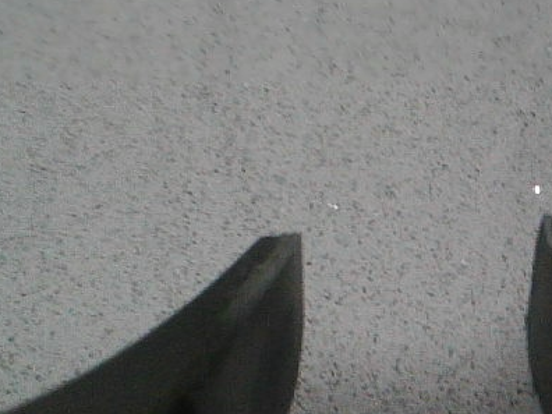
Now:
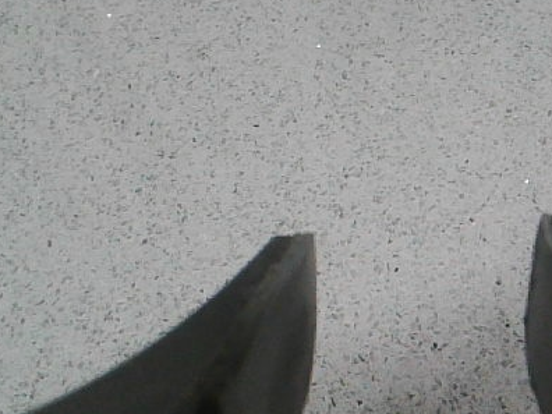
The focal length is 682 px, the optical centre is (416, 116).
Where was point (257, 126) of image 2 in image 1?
[434, 297]
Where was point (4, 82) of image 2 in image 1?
[190, 162]
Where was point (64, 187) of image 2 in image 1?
hidden
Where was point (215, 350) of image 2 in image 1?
on the gripper
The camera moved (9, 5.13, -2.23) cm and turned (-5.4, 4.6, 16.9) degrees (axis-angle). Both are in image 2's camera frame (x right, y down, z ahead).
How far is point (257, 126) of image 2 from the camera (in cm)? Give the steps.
Match in image 1: (434, 297)
Lens distortion: small
Corrected for the turn = (434, 297) rotated by (5.4, -4.6, -16.9) degrees = (422, 226)
Disparity in x = 422 - 257 = 165 px
Pixels from centre = 422 - 416 = 6 px
Depth = (focal length · move right - pixels from centre · move ahead) / disparity = (682 · 9 - 6 · (-2.23)) / 165 = (6138 - (-13.38)) / 165 = 6151.38 / 165 = 37.3 cm
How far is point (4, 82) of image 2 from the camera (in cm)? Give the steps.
Match in image 1: (190, 162)
Lens distortion: small
Corrected for the turn = (190, 162) rotated by (5.4, -4.6, -16.9) degrees = (144, 172)
Disparity in x = 144 - 4 = 140 px
Pixels from centre = 144 - 416 = -272 px
Depth = (focal length · move right - pixels from centre · move ahead) / disparity = (682 · 9 - (-272) · (-2.23)) / 140 = (6138 - 606.56) / 140 = 5531.44 / 140 = 39.5 cm
